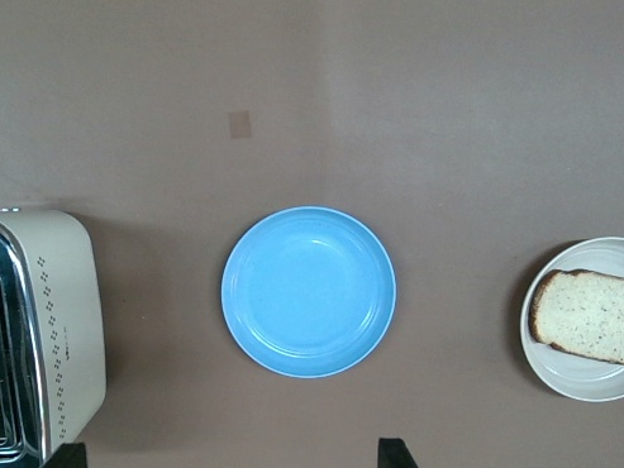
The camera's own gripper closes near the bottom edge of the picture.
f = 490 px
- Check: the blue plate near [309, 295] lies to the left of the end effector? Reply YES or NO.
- NO
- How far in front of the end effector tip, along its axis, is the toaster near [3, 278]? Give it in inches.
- 9.0 inches
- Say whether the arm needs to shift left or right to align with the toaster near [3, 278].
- left
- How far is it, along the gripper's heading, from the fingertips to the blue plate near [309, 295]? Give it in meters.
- 0.412 meters
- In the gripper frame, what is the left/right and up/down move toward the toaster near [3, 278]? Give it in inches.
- 7.9 inches to the left, 1.3 inches up
